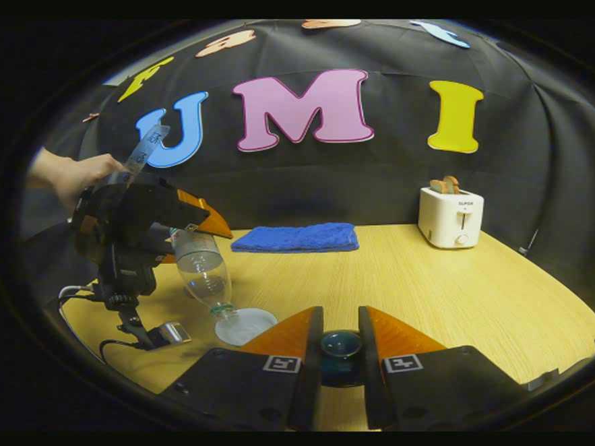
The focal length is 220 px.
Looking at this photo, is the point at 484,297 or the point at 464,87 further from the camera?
the point at 464,87

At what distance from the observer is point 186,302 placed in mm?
380

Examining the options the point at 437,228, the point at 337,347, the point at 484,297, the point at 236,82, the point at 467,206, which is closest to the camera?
the point at 337,347

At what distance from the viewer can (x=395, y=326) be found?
9.8cm

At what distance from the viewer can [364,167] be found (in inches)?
22.72

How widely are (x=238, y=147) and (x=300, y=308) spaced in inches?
21.79

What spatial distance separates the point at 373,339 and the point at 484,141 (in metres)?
0.714

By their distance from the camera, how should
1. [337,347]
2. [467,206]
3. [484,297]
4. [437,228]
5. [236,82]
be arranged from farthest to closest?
[236,82] > [437,228] > [467,206] > [484,297] > [337,347]

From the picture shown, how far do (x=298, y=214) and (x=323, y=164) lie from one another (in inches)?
7.80

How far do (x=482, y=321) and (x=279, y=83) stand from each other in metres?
0.785

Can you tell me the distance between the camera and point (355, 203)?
0.636m

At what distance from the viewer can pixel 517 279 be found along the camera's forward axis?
0.237 metres

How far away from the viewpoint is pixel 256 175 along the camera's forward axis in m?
0.657

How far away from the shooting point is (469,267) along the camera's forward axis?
1.093ft

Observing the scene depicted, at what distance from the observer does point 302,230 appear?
25.84 inches

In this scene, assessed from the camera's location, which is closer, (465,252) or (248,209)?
(465,252)

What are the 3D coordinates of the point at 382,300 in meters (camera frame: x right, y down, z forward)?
(0.135, 0.146, 0.311)

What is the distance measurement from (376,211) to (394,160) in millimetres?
190

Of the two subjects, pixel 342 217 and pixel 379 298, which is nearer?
pixel 379 298

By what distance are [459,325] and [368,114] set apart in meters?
0.593

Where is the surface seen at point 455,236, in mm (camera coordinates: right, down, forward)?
(356, 32, 395)

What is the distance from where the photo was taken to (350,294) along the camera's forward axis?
1.140 feet

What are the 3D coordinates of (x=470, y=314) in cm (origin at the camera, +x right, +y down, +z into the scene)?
(24.8, 15.7, 21.5)
